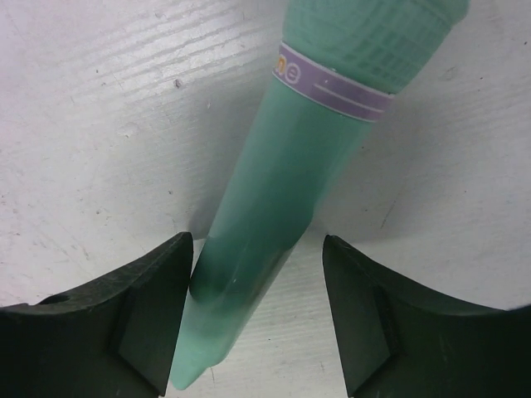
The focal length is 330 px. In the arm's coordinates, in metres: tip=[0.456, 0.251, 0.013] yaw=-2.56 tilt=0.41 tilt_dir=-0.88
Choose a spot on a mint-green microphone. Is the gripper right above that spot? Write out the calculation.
Mint-green microphone: pixel (351, 53)
Where the gripper would land: (257, 238)
Offset right in the picture ~ 0.025 m
Offset up in the picture ~ 0.079 m
Picture right, in the arm's axes = (cos(yaw), sin(yaw)) = (cos(-2.56), sin(-2.56)) = (-0.836, -0.549)
Picture up, in the arm's axes = (-sin(yaw), cos(yaw)) = (0.549, -0.836)
Move = offset right * picture right + offset up * picture up = 0.025 * (-0.836, -0.549) + 0.079 * (0.549, -0.836) = (0.022, -0.080) m
Goal = tip + move = (0.456, 0.251) + (0.022, -0.080) = (0.478, 0.171) m
Distance to move = sqrt(0.022**2 + (-0.080)**2) = 0.083 m
Lined up (within 0.02 m)? 0.083 >= 0.02, so no
